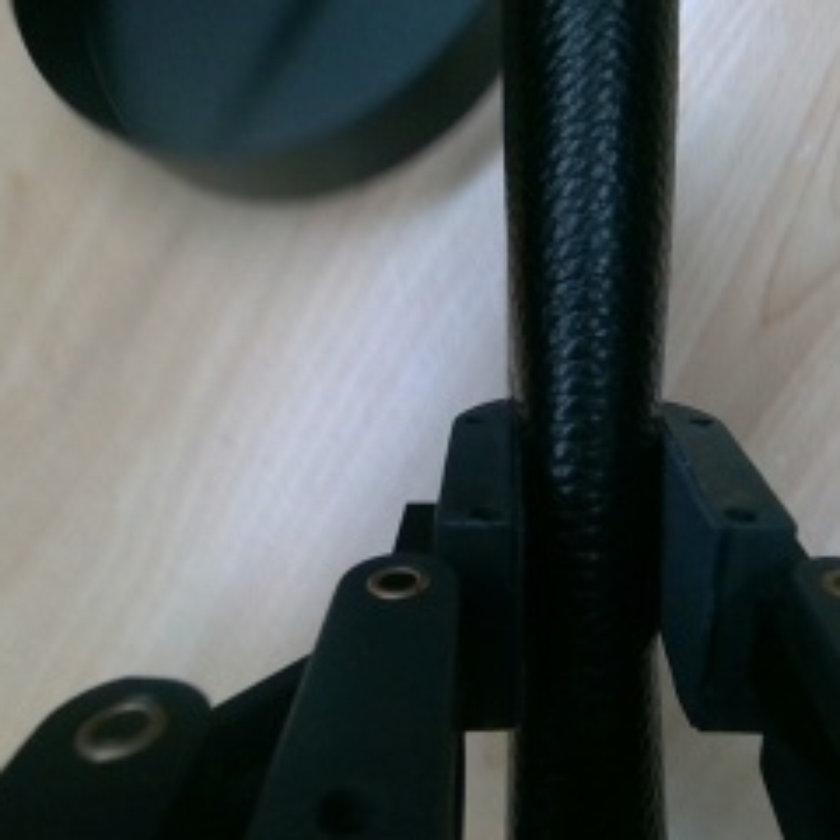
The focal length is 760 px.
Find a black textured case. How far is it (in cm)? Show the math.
Pixel: (589, 264)
Edge pixels: (523, 420), (659, 420)
Size in pixels = 659 - 523 = 136 px
Physical size ≈ 1.7 cm
Depth = focal length * physical size / size in pixels = 760 * 1.7 / 136 = 9.5 cm
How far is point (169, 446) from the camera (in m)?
0.22
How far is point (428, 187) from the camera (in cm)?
20.9
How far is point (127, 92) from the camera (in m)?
0.24
